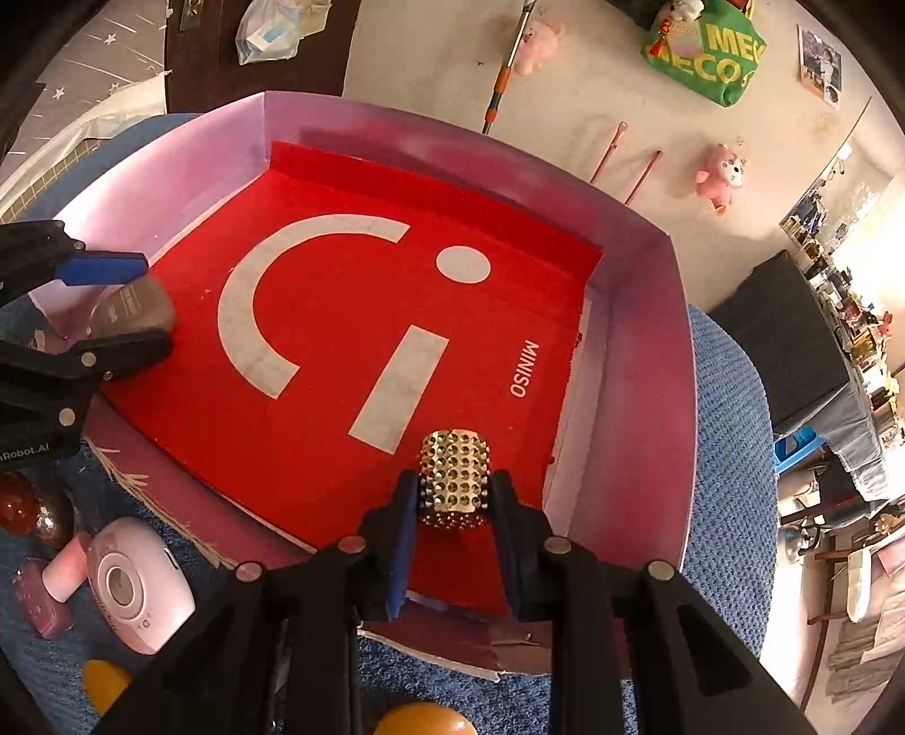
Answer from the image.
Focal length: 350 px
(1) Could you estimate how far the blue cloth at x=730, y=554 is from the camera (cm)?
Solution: 15.6 centimeters.
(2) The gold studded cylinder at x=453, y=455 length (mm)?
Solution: 35 millimeters.
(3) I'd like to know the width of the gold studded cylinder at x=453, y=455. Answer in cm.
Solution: 2.3 centimeters.
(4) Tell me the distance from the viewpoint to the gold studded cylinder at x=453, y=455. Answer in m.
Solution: 0.118 meters.
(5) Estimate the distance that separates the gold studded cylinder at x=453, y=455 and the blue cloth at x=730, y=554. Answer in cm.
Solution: 20.7 centimeters.
